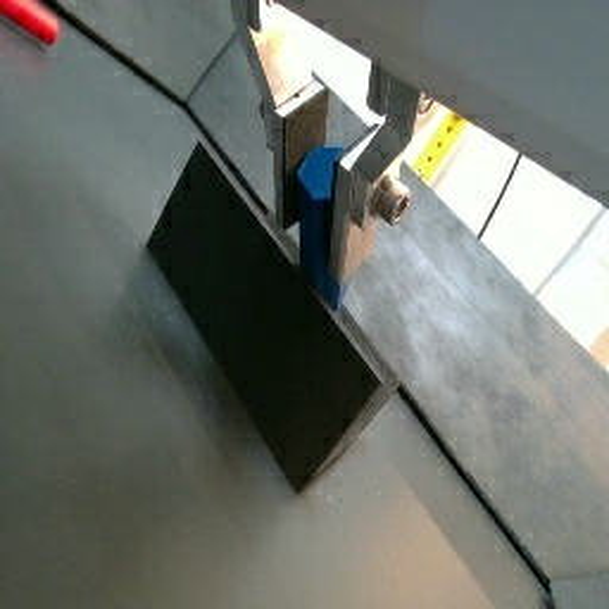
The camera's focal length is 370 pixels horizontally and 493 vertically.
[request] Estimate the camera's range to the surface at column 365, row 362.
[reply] 13.8 cm
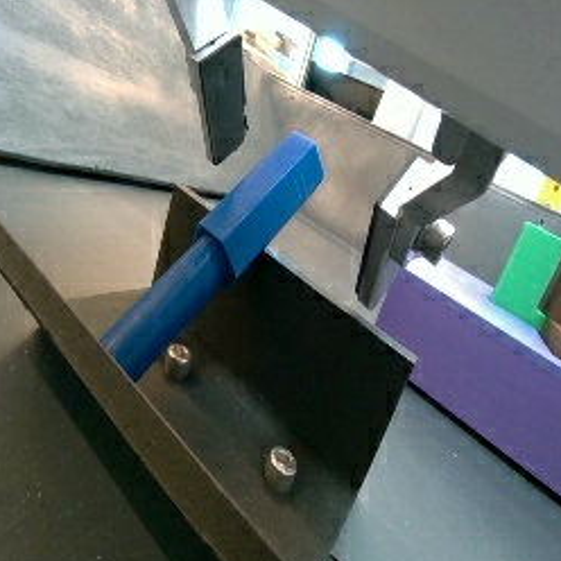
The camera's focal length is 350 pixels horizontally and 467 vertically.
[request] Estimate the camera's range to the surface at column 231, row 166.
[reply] 46.3 cm
